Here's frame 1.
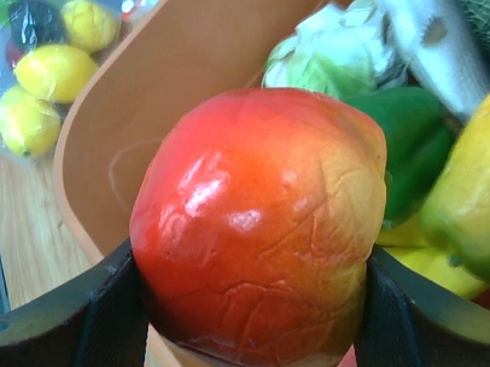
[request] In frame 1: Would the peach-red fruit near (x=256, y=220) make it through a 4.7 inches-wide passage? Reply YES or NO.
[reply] YES.
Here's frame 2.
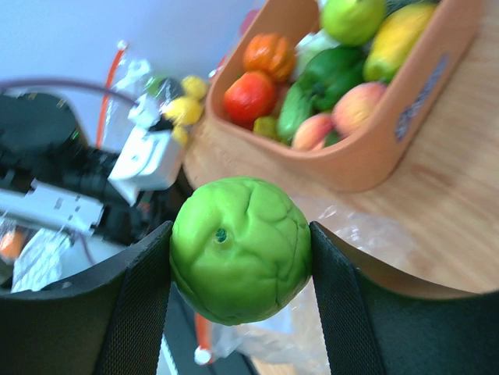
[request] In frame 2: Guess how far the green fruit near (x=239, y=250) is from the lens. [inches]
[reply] The z-distance from the camera to the green fruit near (x=239, y=250) is 4.4 inches.
